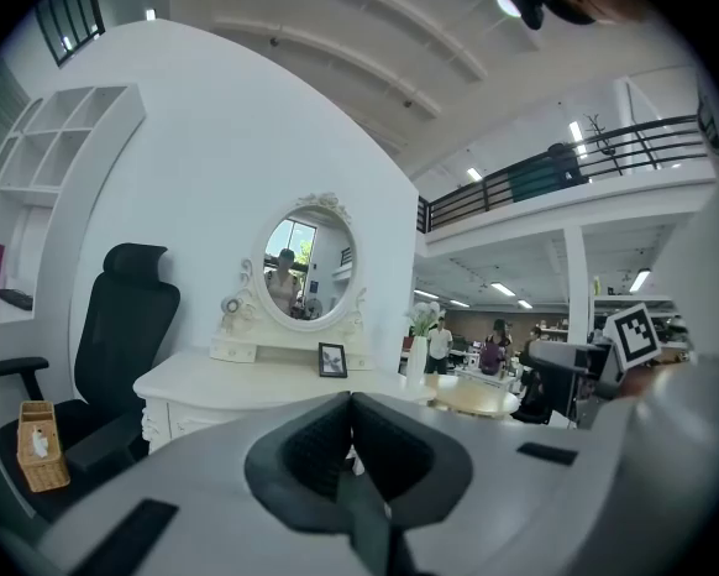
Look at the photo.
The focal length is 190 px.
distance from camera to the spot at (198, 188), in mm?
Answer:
About 587mm from the camera.
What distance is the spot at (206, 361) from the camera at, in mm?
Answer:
474mm or so.
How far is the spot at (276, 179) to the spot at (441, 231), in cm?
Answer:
I'd say 263.6cm.
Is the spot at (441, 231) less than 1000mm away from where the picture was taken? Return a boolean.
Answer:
False
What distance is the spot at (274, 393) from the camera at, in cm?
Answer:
Somewhere near 40.8cm.
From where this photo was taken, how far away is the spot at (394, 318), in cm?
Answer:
Its depth is about 104.8cm.
